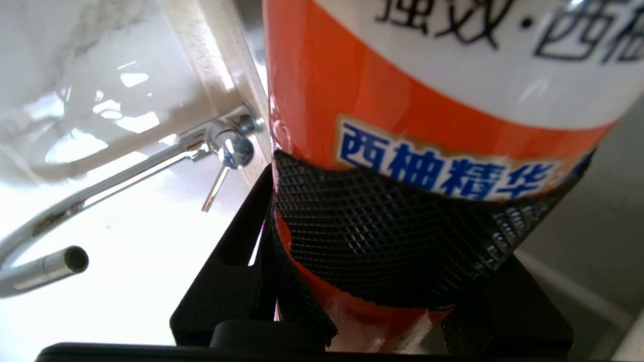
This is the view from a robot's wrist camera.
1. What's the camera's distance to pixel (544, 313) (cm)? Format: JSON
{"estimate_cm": 7.7}
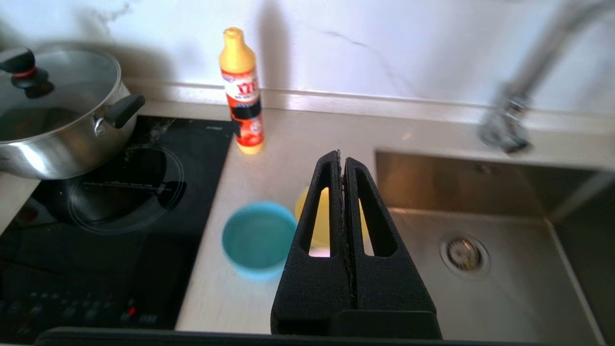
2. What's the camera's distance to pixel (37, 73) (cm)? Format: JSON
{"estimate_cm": 49.9}
